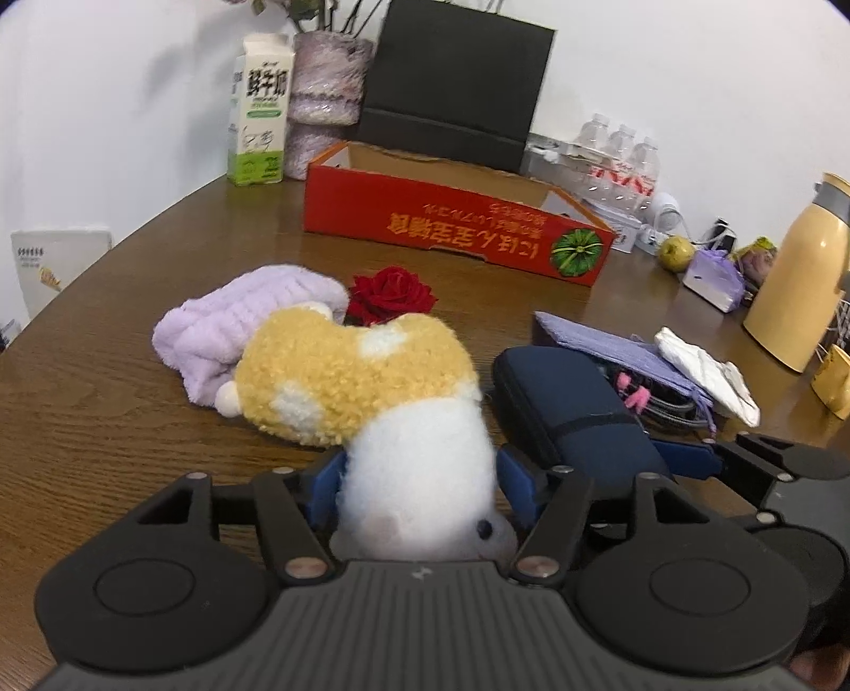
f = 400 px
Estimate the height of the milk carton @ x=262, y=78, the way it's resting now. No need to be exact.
9 inches
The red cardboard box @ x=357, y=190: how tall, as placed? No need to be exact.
3 inches
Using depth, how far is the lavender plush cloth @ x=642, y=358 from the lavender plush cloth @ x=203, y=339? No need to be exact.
11 inches
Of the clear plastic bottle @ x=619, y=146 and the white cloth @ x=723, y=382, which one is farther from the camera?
the clear plastic bottle
